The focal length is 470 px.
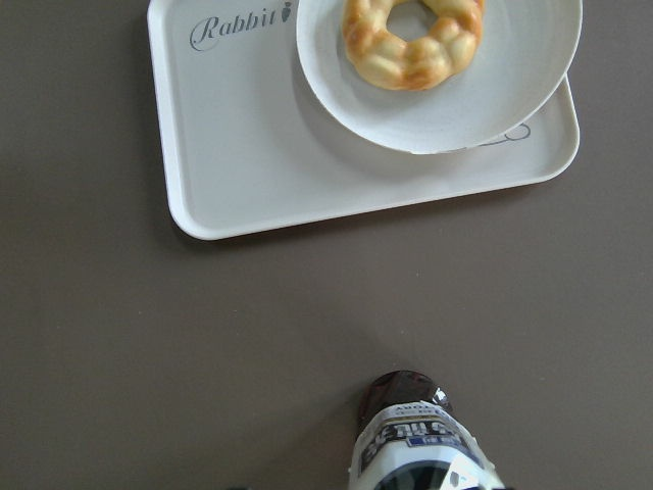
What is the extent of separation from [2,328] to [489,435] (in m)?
0.389

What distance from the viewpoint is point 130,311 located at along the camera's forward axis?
37.3cm

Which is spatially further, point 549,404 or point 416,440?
point 549,404

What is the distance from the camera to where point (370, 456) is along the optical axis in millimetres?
194

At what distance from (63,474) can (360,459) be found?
0.941ft

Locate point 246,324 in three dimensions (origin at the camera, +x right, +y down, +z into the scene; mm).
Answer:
(-62, 62, 361)

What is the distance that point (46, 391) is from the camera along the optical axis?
37.5cm

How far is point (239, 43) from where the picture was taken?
0.383m

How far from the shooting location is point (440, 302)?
346 millimetres

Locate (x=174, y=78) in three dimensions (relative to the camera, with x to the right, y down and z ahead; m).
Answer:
(-0.125, -0.135, 0.386)

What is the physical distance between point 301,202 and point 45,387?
25.2 centimetres

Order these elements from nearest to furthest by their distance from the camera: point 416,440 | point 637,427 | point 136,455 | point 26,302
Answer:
1. point 416,440
2. point 637,427
3. point 136,455
4. point 26,302

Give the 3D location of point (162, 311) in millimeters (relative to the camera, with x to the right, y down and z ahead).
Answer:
(-129, 54, 370)

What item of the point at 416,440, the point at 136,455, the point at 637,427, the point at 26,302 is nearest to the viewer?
the point at 416,440

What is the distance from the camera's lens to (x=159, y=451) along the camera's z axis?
1.179ft

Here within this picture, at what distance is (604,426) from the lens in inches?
12.78

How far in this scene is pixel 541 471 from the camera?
327mm

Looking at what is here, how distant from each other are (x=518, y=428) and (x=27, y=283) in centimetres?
39.7

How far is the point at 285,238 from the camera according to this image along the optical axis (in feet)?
1.194

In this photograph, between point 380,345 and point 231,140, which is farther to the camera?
point 231,140

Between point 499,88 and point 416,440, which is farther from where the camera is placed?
point 499,88

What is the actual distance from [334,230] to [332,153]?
0.059 meters

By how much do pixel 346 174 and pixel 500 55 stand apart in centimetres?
14.3
